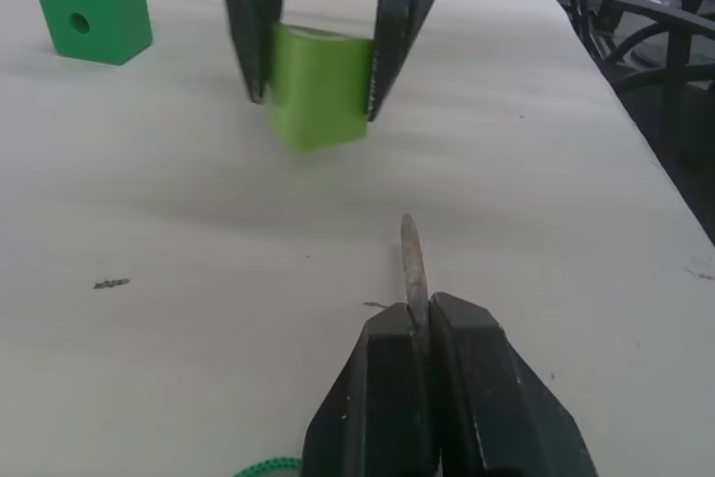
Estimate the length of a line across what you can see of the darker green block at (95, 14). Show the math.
Actual size ≈ 3.9 cm
Edges: (47, 24), (147, 4)
Size in pixels = √((147 − 47)² + (24 − 4)²) = 102 px
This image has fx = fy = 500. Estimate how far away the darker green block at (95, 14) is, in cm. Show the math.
Depth = focal length × actual size / size in pixels = 500 × 3.9 / 102 = 19.1 cm
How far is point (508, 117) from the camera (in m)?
0.205
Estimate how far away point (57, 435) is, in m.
0.088
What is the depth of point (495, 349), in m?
0.075
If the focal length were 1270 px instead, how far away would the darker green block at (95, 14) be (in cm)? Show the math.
Depth = focal length × actual size / size in pixels = 1270 × 3.9 / 102 = 48.6 cm
